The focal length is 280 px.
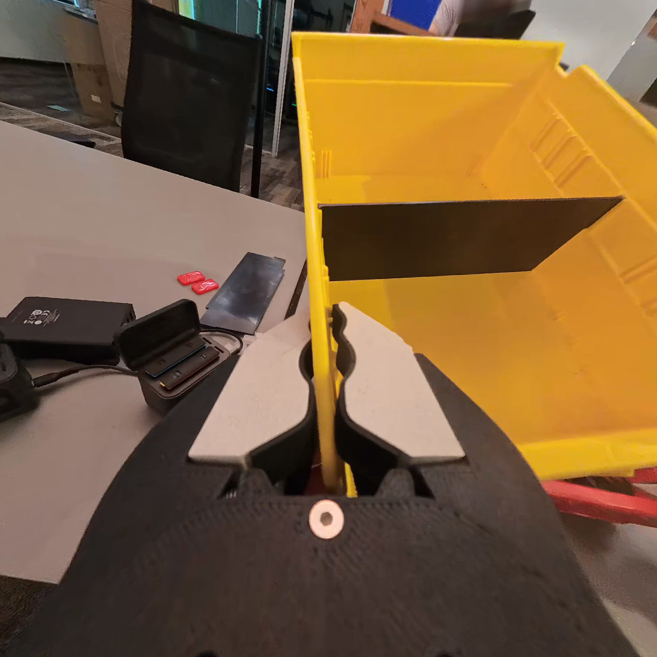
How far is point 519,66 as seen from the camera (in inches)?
8.61

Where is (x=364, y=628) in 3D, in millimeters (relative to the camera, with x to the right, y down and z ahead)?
(5, 41, 38)

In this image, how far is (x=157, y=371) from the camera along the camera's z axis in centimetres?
24.6

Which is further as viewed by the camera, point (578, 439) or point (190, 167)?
point (190, 167)

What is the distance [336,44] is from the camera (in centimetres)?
20.0

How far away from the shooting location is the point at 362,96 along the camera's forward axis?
0.227 meters

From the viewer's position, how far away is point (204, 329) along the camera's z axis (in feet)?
1.170

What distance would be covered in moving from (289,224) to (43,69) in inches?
240.26

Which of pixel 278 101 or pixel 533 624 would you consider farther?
pixel 278 101

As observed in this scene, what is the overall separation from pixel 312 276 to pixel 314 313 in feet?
0.057

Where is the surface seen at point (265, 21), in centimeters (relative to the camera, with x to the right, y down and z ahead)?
(-28.8, -139.9, 125.7)

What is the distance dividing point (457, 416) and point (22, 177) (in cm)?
81.4

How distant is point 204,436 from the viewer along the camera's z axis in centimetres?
6.8

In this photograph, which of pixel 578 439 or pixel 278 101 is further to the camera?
pixel 278 101

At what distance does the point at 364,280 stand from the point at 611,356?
17.3 cm

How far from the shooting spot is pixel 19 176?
518 millimetres

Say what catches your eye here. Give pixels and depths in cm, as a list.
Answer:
- grey table (106, 220): 48.9 cm
- red bin (600, 498): 24.9 cm
- yellow bin (444, 142): 26.2 cm
- dark flat pouch (245, 293): 43.5 cm
- black box (67, 327): 28.6 cm
- black divider (444, 241): 19.3 cm

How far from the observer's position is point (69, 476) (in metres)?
0.219
